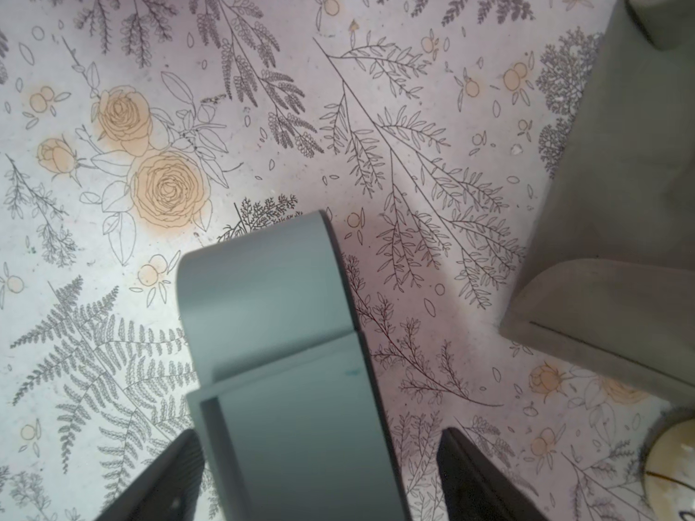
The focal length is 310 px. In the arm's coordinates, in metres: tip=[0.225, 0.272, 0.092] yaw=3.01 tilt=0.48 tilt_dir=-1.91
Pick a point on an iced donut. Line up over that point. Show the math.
Iced donut: at (685, 481)
Spot straight below the gripper: (322, 450)
Offset right in the picture ≈ 0.209 m
Offset up in the picture ≈ -0.056 m
Picture right, in the arm's axes = (cos(yaw), sin(yaw)) = (cos(3.01), sin(3.01)) = (-0.991, 0.131)
Picture up, in the arm's axes = (-sin(yaw), cos(yaw)) = (-0.131, -0.991)
Move = offset right × picture right + offset up × picture up = 0.209 × (-0.991, 0.131) + (-0.056) × (-0.131, -0.991) = (-0.200, 0.083) m
Goal = tip + move = (0.225, 0.272) + (-0.200, 0.083) = (0.025, 0.355) m
Length of the move = √((-0.200)² + 0.083²) = 0.217 m
Lined up already (within 0.02 m)? 0.217 ≥ 0.02, so no
